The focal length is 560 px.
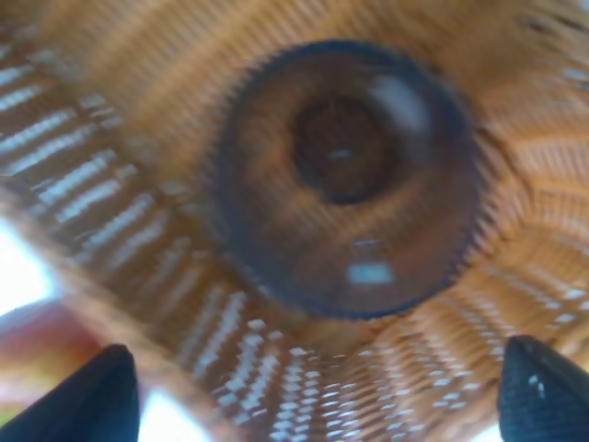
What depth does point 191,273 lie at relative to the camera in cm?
25.8

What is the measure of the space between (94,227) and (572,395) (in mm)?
193

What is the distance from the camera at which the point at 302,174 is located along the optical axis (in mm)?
263

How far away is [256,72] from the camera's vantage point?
257 millimetres

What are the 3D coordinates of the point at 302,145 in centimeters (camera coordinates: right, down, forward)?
(0.4, -3.4, 26.1)

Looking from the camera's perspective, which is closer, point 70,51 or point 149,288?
point 149,288

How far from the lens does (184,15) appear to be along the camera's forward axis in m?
0.253

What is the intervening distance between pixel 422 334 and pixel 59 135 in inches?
7.43

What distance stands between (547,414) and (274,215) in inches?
7.43

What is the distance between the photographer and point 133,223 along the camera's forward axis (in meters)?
0.248

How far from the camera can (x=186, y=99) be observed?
262 mm

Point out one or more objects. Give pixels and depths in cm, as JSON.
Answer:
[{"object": "basket weave", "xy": [110, 166], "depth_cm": 25.8}]

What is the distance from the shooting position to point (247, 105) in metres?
0.260

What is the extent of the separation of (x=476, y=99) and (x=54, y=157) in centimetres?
18.3

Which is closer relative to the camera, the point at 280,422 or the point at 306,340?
the point at 280,422

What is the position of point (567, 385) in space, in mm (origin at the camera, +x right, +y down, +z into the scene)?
(40, 24, 83)

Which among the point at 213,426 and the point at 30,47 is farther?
the point at 30,47

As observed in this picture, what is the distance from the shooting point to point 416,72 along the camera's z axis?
9.87 inches
